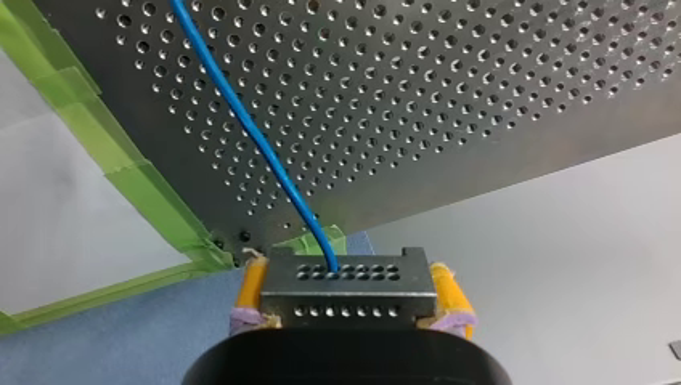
Query: How far from the spot at (40,260) is the spot at (228,143)? [inches] No need to be exact. Reply in plain English.
Result: The distance is about 10 inches.
Query: What's the distance from my viewpoint to the spot at (159,337)? [inches] No need to be exact. Reply in plain English.
Result: 25 inches from the camera.
Query: the spot at (185,344) or the spot at (246,55) nearer to camera
Reply in plain English.
Result: That would be the spot at (246,55).
Query: Which one's nearer, the spot at (585,254) or the spot at (119,18)? Reply in plain English.
Result: The spot at (119,18) sits closer.
Query: Tell me how far into the scene the spot at (40,260) sits, measured from the camera. [inches] No need to be exact. Reply in plain English.
Result: About 19 inches.
Query: At what distance from the camera does the spot at (228,143) appear? [inches] No need to be exact. Reply in plain English.
Result: Depth: 16 inches.
